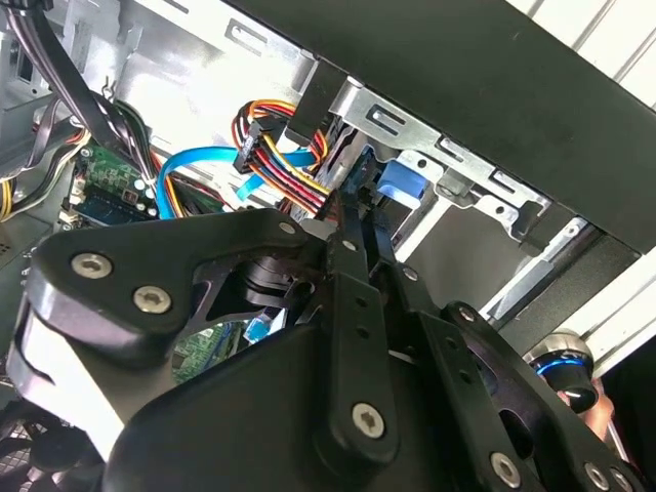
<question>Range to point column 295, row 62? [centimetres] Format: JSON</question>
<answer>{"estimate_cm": 11.7}</answer>
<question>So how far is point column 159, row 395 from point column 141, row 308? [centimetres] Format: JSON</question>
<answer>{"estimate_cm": 1.4}</answer>
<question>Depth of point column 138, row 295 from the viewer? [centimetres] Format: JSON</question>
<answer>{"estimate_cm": 6.8}</answer>
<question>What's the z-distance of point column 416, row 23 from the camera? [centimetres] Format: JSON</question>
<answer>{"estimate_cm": 10.7}</answer>
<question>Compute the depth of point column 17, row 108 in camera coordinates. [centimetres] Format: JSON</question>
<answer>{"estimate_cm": 21.0}</answer>
